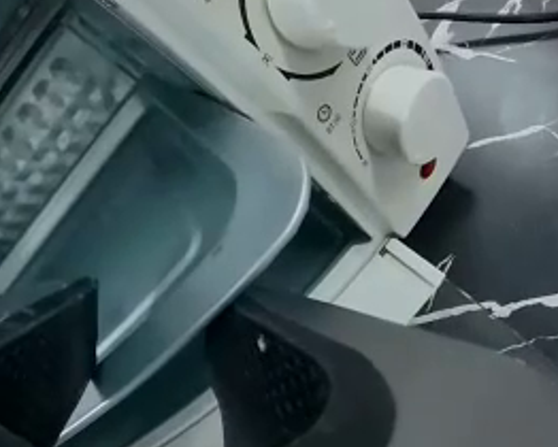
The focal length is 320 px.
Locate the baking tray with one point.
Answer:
[188, 192]

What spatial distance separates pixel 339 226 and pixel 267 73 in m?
0.115

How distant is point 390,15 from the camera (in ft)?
0.355

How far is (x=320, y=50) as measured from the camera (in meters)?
0.097

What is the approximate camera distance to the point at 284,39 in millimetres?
89

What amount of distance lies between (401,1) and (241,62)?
0.241 ft

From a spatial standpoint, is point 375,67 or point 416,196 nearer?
point 375,67

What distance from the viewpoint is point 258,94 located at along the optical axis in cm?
9.7

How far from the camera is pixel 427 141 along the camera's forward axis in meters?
0.124

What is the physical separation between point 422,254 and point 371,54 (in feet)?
0.408

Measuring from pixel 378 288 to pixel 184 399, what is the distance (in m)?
0.130

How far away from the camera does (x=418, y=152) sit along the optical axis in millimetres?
123

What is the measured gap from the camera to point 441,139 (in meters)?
0.129

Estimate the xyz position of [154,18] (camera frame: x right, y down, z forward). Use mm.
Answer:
(-30, -54, 70)

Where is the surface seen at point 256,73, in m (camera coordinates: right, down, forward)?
(-0.005, -0.043, 0.090)

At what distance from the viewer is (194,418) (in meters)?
0.191

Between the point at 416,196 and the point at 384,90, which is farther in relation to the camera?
the point at 416,196
